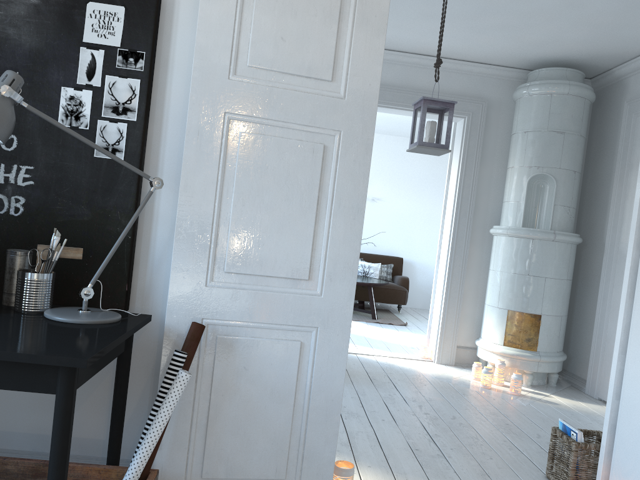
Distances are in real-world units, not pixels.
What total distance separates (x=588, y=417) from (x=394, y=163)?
5.83 m

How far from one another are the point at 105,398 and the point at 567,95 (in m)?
4.29

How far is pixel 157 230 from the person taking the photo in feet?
6.76

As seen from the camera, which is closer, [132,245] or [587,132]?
[132,245]

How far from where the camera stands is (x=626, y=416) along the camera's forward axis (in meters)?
2.41

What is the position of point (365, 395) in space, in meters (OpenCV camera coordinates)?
(0.32, 1.03, 3.90)

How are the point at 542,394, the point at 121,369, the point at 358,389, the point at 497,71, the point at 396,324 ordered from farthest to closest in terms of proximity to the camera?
the point at 396,324
the point at 497,71
the point at 542,394
the point at 358,389
the point at 121,369

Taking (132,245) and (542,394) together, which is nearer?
(132,245)

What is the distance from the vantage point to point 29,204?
197cm

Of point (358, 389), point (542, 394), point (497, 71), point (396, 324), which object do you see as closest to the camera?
point (358, 389)

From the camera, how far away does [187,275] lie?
1910 mm

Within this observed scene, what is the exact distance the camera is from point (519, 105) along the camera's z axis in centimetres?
492

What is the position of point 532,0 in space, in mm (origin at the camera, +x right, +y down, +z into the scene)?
(1419, -1671, 3705)

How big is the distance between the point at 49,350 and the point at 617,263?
443cm

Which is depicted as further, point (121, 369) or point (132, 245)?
point (132, 245)

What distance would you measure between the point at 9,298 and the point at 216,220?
28.2 inches

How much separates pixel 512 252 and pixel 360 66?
323 cm

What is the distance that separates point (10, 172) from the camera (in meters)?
1.96

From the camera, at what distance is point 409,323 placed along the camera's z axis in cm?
755

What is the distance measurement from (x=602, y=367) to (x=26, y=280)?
4392 mm

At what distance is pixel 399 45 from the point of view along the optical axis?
4.86 metres

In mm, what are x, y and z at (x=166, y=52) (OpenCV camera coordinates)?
(-563, -725, 2035)

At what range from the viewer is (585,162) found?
5.27m
